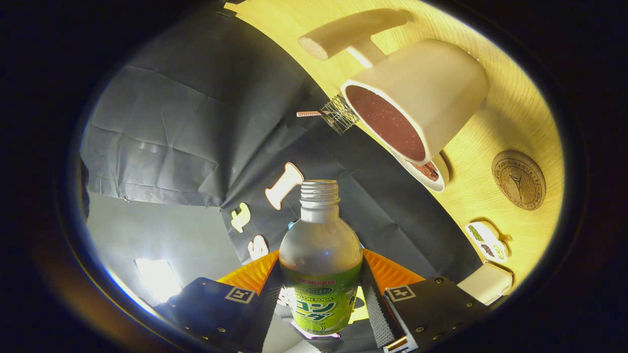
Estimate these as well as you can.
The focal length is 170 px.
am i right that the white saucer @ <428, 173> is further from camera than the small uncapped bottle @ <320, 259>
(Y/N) Y
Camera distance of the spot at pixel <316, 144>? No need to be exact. 84 centimetres
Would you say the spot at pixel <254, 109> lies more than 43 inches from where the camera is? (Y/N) N
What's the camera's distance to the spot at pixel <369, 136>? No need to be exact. 67 centimetres
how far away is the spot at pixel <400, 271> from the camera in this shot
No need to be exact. 9 centimetres
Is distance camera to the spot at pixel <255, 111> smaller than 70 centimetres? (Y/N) N
